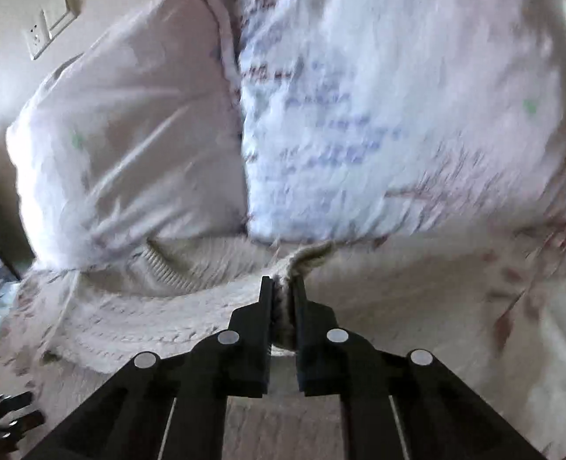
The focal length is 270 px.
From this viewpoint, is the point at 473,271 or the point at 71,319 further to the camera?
the point at 71,319

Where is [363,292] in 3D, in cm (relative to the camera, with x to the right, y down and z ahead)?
(7.3, 5.7, 23.4)

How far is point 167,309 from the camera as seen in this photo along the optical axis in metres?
0.28

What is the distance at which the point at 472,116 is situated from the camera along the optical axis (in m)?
0.18

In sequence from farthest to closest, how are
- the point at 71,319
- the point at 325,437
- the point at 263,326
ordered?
the point at 71,319
the point at 325,437
the point at 263,326

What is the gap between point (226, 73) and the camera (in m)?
0.26

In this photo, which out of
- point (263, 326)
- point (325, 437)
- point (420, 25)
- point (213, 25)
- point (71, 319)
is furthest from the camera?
point (71, 319)

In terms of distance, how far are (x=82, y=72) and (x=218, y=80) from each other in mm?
185

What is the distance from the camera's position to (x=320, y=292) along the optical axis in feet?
0.80

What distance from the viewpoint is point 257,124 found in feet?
0.84

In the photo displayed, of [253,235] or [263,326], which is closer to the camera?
[263,326]

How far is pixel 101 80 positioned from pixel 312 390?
0.35m

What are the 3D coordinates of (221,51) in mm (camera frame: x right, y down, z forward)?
(-68, -196, 246)

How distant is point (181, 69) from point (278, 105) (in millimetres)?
120

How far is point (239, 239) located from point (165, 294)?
11.4cm

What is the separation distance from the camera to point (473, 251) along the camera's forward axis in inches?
8.90

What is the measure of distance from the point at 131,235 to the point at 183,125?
16.4 cm

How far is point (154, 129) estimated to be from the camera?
0.874ft

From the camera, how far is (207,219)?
317 millimetres

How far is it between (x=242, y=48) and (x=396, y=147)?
0.19 metres

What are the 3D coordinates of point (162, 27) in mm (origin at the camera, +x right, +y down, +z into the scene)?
(-135, -222, 214)

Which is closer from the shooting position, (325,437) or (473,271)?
(325,437)

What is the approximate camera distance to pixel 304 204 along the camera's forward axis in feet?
0.86
